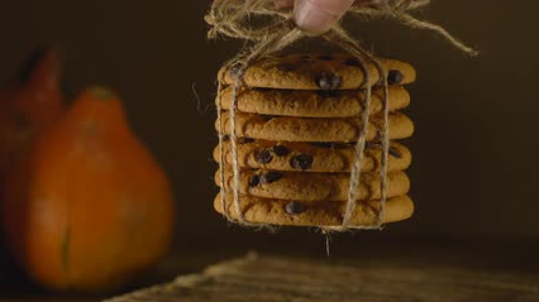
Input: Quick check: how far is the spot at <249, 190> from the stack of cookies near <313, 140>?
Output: 2.8 cm
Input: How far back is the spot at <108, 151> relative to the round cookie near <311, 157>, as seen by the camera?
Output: 17.6 cm
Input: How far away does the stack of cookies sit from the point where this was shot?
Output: 48.5 cm
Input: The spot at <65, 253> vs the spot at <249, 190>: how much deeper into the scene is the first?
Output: 16.0 cm
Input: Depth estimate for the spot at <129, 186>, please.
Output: 66.3 cm
